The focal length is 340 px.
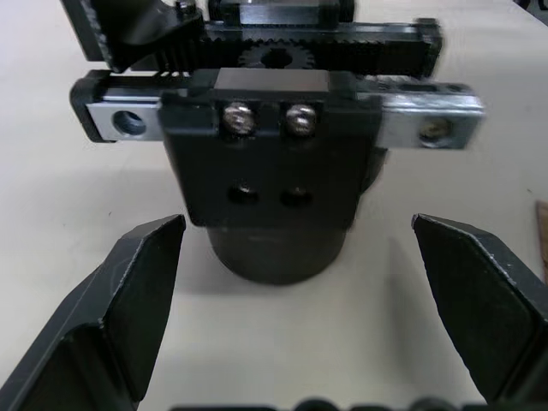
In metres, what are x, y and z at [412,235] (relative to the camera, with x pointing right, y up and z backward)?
(0.046, -0.011, -0.112)

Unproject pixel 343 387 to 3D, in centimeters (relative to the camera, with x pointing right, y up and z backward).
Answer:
(1.8, -4.7, -8.6)

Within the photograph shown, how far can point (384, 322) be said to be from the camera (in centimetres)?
9.7

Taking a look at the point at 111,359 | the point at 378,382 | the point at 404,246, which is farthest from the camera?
the point at 404,246

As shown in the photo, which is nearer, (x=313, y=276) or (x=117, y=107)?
(x=117, y=107)

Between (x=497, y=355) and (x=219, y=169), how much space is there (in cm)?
6.6

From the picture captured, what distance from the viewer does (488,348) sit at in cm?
6.8

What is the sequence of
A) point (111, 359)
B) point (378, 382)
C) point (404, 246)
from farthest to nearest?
point (404, 246) → point (378, 382) → point (111, 359)

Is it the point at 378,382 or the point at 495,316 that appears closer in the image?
the point at 495,316

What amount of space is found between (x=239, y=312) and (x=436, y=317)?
5.7 cm

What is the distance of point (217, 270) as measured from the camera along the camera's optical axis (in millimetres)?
108

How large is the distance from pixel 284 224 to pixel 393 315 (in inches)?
1.80

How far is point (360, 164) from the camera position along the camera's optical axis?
2.68 inches

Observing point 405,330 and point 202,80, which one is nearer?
point 202,80

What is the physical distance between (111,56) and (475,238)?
0.087 meters

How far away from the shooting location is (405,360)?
0.090 m

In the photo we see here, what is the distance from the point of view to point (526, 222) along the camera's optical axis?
11.6 cm

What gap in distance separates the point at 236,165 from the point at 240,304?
4.9cm

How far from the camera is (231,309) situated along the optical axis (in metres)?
0.099

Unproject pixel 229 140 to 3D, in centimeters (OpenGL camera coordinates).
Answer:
(-0.9, 1.2, -6.6)

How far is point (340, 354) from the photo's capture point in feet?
0.300

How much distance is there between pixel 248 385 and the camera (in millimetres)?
86

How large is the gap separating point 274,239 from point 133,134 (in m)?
0.043
